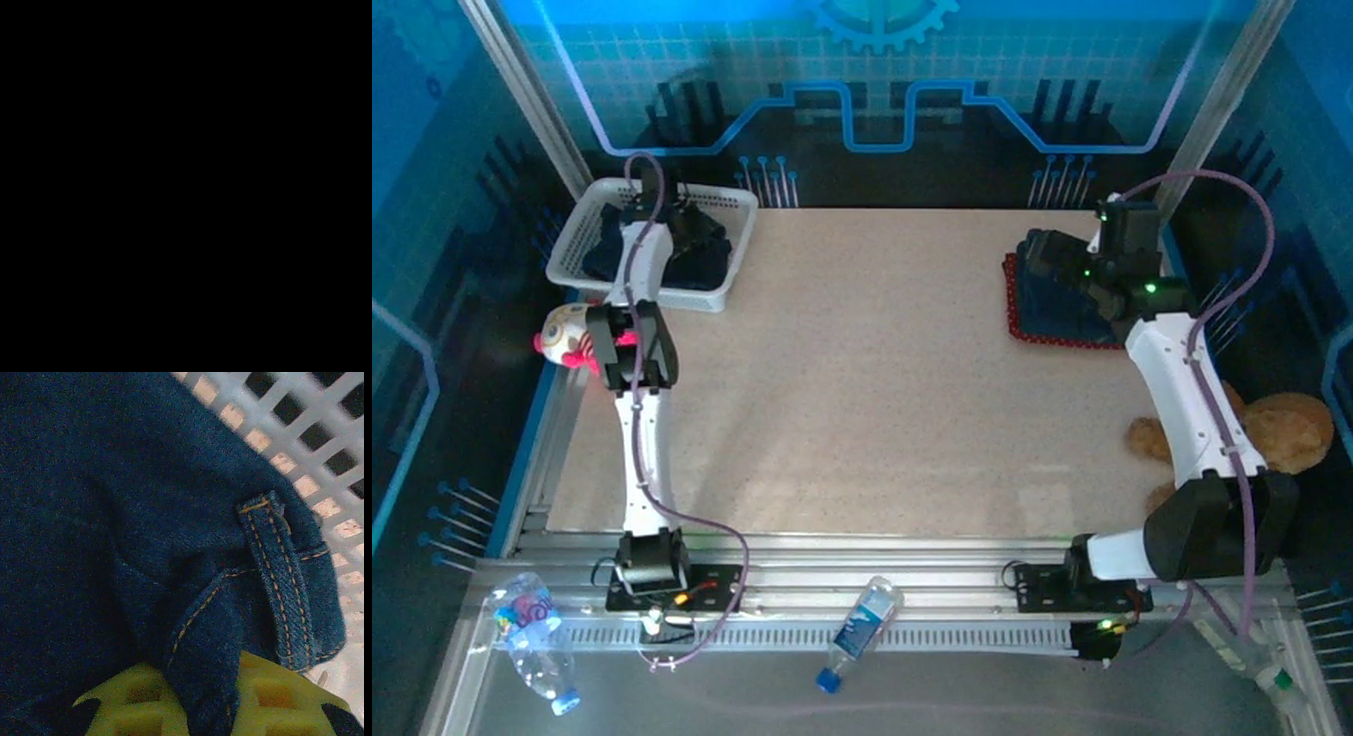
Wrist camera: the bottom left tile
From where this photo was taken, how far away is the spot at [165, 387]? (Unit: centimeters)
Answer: The spot at [165, 387] sits about 8.5 cm away.
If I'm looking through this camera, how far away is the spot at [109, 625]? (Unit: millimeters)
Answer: The camera is 93 mm from the spot at [109, 625].
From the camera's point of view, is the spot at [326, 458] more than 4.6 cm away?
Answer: yep
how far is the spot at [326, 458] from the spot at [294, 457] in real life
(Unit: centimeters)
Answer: I get 1.0 cm.
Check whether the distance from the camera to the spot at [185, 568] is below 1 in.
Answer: nope
